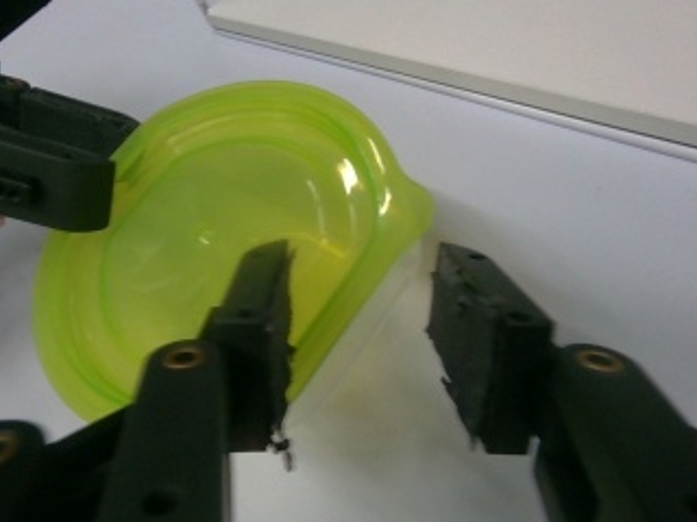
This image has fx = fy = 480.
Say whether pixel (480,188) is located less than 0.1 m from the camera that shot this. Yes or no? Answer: no
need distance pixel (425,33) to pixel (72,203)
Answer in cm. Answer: 17.1 cm
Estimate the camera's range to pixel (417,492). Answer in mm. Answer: 135 mm
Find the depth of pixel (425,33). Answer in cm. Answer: 21.5 cm
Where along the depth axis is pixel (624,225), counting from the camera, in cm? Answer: 16.1 cm
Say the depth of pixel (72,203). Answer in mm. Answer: 107 mm
